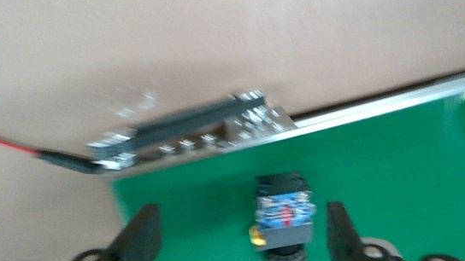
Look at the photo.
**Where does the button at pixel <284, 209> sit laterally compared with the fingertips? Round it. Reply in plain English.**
I'd say 2 cm right.

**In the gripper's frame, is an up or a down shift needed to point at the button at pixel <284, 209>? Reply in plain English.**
Shift down.

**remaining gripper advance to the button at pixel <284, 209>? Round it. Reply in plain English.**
Still 5 cm.

